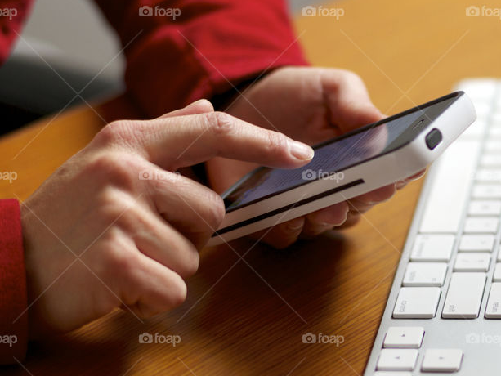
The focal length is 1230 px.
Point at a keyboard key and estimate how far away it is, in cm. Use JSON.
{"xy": [450, 187], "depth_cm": 65.1}
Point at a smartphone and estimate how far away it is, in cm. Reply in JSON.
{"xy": [346, 167], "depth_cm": 55.1}
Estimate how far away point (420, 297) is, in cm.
56.7
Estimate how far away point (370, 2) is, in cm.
92.7
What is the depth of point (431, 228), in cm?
61.8
